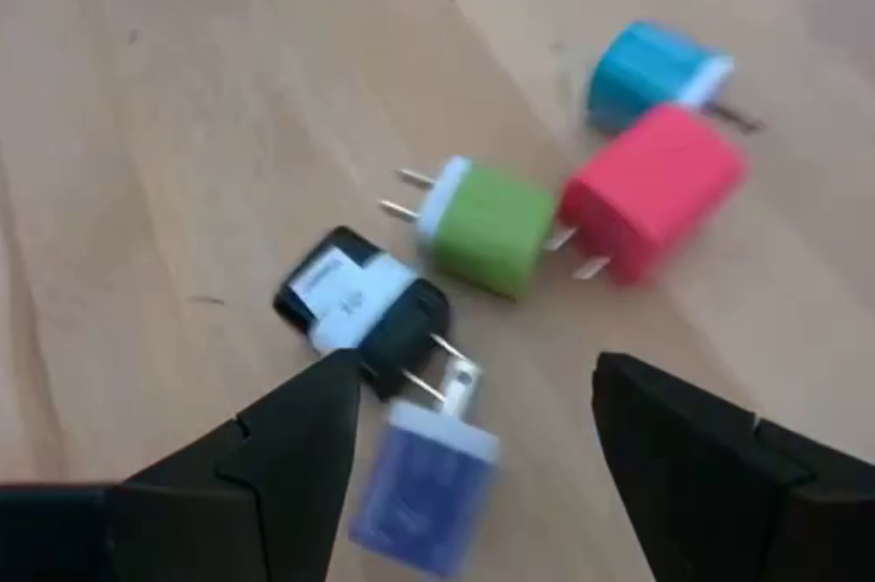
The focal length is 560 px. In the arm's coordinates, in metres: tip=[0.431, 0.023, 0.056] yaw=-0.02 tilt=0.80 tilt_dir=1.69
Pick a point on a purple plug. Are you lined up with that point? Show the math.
Purple plug: pixel (417, 477)
Going straight down, the gripper lands at: (481, 415)
Error right in the picture: about -0.015 m
Error up in the picture: about -0.017 m
Picture right, in the arm's axes = (cos(yaw), sin(yaw)) = (cos(-0.02), sin(-0.02)) = (1.000, -0.020)
Picture up, in the arm's axes = (-sin(yaw), cos(yaw)) = (0.020, 1.000)
Move = error right * picture right + error up * picture up = -0.015 * (1.000, -0.020) + (-0.017) * (0.020, 1.000) = (-0.015, -0.017) m
Goal = tip + move = (0.431, 0.023) + (-0.015, -0.017) = (0.416, 0.006) m
Distance to move = sqrt((-0.015)^2 + (-0.017)^2) = 0.023 m
Lined up (within 0.02 m)? 0.023 >= 0.02, so no
